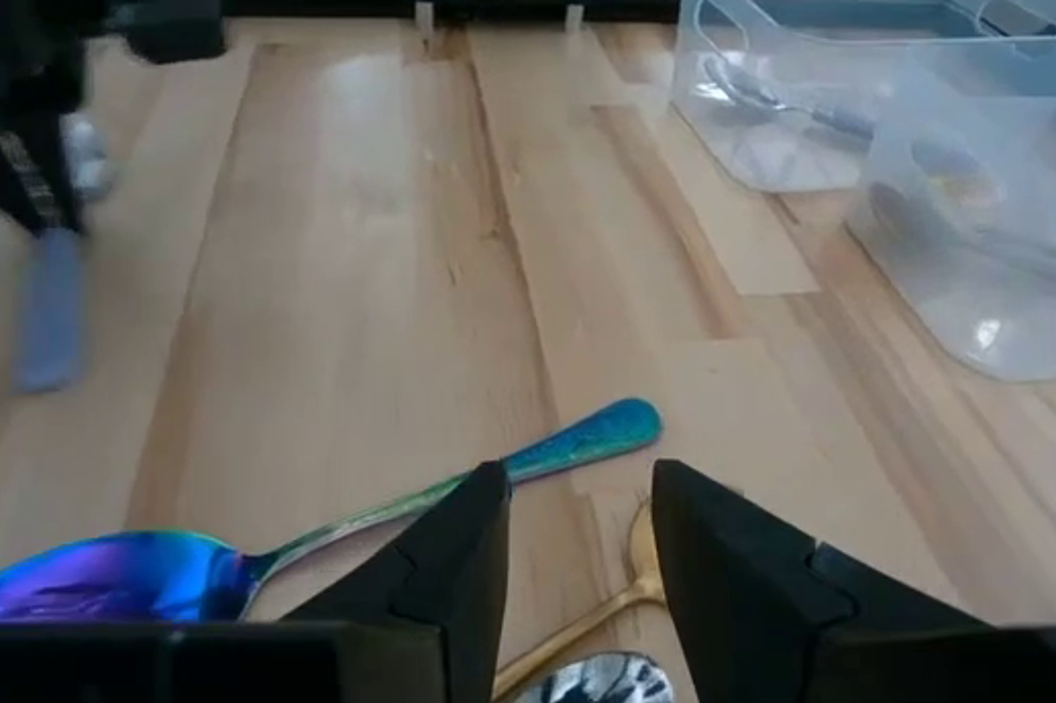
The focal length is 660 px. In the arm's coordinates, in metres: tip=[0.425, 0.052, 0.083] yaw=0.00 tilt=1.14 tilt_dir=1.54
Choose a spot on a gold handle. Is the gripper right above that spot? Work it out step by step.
Gold handle: pixel (584, 620)
Spot straight below the gripper: (547, 674)
Gap right in the image ~ 0.012 m
Gap up in the image ~ 0.019 m
Image right, in the arm's axes = (cos(yaw), sin(yaw)) = (cos(0.00), sin(0.00)) = (1.000, 0.000)
Image up, in the arm's axes = (-sin(yaw), cos(yaw)) = (0.000, 1.000)
Move = gap right * image right + gap up * image up = 0.012 * (1.000, 0.000) + 0.019 * (0.000, 1.000) = (0.012, 0.019) m
Goal = tip + move = (0.425, 0.052) + (0.012, 0.019) = (0.437, 0.071) m
Length of the move = sqrt(0.012**2 + 0.019**2) = 0.022 m
Lined up (within 0.02 m)? 0.022 >= 0.02, so no
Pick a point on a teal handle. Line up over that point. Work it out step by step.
Teal handle: pixel (553, 449)
Spot straight below the gripper: (547, 674)
Gap right in the image ~ 0.004 m
Gap up in the image ~ 0.076 m
Image right, in the arm's axes = (cos(yaw), sin(yaw)) = (cos(0.00), sin(0.00)) = (1.000, 0.000)
Image up, in the arm's axes = (-sin(yaw), cos(yaw)) = (0.000, 1.000)
Move = gap right * image right + gap up * image up = 0.004 * (1.000, 0.000) + 0.076 * (0.000, 1.000) = (0.004, 0.076) m
Goal = tip + move = (0.425, 0.052) + (0.004, 0.076) = (0.429, 0.128) m
Length of the move = sqrt(0.004**2 + 0.076**2) = 0.076 m
Lined up before moving (within 0.02 m)? 0.076 >= 0.02, so no
